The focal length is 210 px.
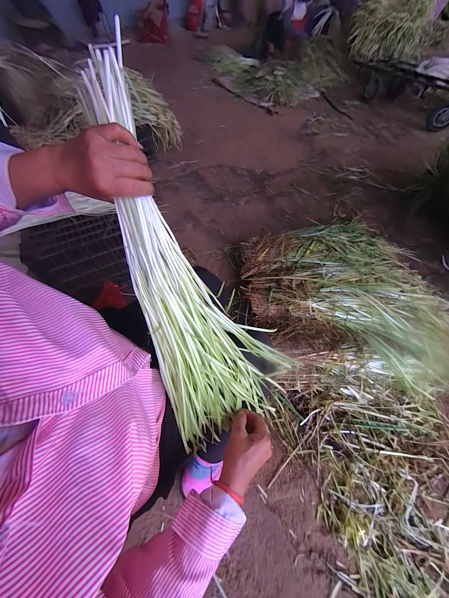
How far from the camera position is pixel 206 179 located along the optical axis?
4.337 ft

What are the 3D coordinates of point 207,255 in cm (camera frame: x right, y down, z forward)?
(-8.1, -20.8, 101.1)

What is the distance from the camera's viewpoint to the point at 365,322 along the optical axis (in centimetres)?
67.3

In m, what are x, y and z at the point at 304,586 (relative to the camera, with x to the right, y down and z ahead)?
(0.178, 0.637, 0.468)

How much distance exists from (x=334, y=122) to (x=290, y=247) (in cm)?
157.4

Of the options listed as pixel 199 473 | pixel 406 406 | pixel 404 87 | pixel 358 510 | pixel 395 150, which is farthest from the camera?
pixel 404 87

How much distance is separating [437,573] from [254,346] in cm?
66.3

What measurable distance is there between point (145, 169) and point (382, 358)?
2.477 feet

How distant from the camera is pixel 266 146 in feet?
5.01

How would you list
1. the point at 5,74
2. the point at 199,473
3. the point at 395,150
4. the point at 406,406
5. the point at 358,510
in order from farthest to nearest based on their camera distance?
the point at 395,150, the point at 5,74, the point at 406,406, the point at 358,510, the point at 199,473

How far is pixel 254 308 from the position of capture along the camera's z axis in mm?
744

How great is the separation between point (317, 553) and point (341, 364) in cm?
44.6

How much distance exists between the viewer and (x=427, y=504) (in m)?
0.54

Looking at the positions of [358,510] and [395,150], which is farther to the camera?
[395,150]

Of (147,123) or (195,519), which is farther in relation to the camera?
(147,123)

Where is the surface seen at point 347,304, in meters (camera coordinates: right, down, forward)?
(0.388, 0.019, 0.667)

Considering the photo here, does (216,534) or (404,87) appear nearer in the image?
(216,534)

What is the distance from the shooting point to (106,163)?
0.834 ft

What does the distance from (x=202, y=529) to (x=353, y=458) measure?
1.681 ft

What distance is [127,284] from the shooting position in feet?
2.75

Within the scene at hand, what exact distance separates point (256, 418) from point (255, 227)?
0.96 m

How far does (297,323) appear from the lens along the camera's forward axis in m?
0.70

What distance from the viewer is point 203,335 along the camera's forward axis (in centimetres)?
38.3
